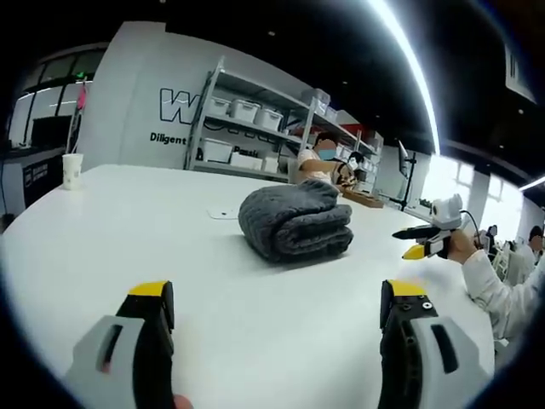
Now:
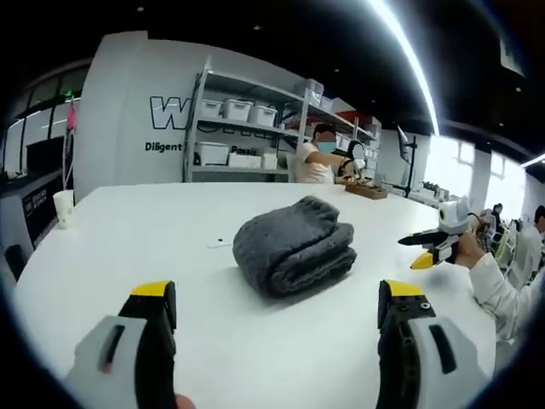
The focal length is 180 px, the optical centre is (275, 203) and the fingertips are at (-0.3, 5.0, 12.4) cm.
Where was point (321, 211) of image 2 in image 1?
[323, 189]
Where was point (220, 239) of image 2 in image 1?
[224, 213]
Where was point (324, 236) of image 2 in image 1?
[325, 209]
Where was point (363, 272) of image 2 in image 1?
[358, 255]
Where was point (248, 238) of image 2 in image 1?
[254, 202]
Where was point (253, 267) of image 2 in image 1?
[258, 225]
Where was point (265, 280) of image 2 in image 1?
[269, 237]
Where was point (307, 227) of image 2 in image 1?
[310, 199]
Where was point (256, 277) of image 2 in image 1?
[261, 233]
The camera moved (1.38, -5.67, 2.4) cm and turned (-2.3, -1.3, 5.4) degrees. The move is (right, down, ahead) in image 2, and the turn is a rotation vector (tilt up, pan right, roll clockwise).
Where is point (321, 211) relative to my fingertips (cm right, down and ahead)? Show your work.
Same point in image 1: (323, 189)
Lens distortion: small
Without the rotation = (323, 189) rotated by (2.3, 1.3, -5.4) degrees = (326, 177)
Disparity in y = 177 - 211 = -34 px
Pixels from centre = 177 - 203 = -26 px
Depth = (focal length * move down - pixels from centre * move ahead) / disparity = (180 * (-5.67) - (-26) * 2.4) / (-34) = (-1020.6 - (-62.4)) / (-34) = -958.2 / (-34) = 28.2 cm
Right of the camera: about 7.4 cm
Down from the camera: about 1.2 cm
Offset = (right, down, depth) - fingertips = (7.4, 1.2, 28.2) - (-0.3, 5.0, 12.4) = (7.7, -3.8, 15.8) cm
Between the fingers? no
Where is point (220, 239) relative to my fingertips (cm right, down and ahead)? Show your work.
Same point in image 1: (224, 213)
Lens distortion: small
Without the rotation = (224, 213) rotated by (2.3, 1.3, -5.4) degrees = (229, 210)
Disparity in y = 210 - 239 = -29 px
Pixels from centre = 210 - 203 = 7 px
Depth = (focal length * move down - pixels from centre * move ahead) / disparity = (180 * (-5.67) - 7 * 2.4) / (-29) = (-1020.6 - 16.8) / (-29) = -1037.4 / (-29) = 35.8 cm
Right of the camera: about -11.3 cm
Down from the camera: about 7.5 cm
Offset = (right, down, depth) - fingertips = (-11.3, 7.5, 35.8) - (-0.3, 5.0, 12.4) = (-11.0, 2.5, 23.4) cm
Between the fingers? no
